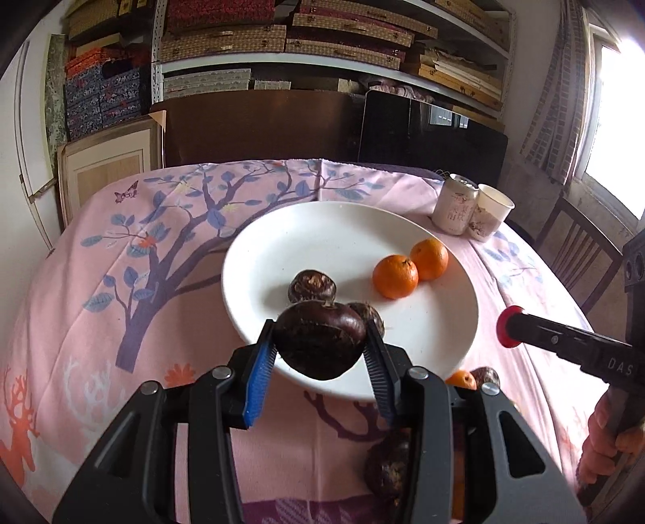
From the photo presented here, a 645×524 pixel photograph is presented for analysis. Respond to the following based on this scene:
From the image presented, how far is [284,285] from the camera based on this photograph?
0.799 ft

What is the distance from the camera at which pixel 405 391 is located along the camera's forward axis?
73mm

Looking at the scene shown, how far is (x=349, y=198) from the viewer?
407 mm

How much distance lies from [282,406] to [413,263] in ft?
0.642

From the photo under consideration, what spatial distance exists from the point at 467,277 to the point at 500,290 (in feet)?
0.320

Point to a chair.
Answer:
(581, 258)

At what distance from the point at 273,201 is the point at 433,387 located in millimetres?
357

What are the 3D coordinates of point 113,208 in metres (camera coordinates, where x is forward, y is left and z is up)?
(0.324, 0.372, 0.104)

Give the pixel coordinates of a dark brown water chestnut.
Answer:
(321, 345)

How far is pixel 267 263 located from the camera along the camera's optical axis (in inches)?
10.13

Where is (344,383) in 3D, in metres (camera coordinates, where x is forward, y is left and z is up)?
(0.156, -0.018, -0.081)

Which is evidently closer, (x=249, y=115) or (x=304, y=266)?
(x=304, y=266)

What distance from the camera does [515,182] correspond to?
1103 mm

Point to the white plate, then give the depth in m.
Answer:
(323, 226), 0.314 m

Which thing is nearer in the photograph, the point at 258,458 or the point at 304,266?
the point at 258,458

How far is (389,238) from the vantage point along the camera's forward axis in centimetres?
31.8

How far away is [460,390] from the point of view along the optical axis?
7.1 cm

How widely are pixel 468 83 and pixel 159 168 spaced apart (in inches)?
61.74

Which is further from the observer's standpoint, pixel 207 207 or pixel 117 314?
pixel 207 207

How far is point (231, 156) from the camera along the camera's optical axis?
96.8 centimetres
